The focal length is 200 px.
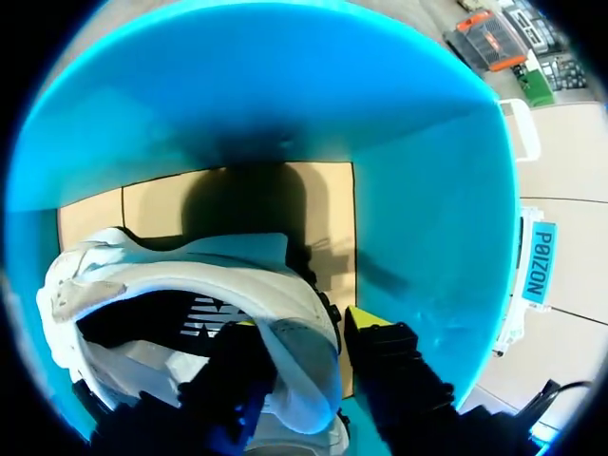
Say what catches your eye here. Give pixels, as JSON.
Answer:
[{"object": "white lace-up shoe", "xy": [191, 275]}]

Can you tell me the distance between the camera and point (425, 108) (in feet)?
0.208

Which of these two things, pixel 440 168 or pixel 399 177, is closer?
pixel 440 168

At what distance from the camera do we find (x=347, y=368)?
190 mm

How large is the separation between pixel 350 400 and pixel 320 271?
0.195 m

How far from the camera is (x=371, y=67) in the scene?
0.042 m

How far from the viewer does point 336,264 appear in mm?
173

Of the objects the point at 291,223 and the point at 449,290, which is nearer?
the point at 449,290

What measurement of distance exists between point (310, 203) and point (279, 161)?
4.2 cm

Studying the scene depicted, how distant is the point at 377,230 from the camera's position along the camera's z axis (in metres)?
0.143

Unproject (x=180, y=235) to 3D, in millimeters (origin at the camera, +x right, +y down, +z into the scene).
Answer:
(-109, 1, 132)

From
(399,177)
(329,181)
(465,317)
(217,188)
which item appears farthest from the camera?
(329,181)

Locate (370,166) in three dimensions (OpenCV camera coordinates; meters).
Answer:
(0.040, -0.050, 0.139)

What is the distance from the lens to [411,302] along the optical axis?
0.360ft

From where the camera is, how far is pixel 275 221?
0.505 ft

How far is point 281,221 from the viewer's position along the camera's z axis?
0.156 metres

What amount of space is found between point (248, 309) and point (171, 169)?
0.118 meters

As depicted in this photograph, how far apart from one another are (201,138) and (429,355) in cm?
17.5
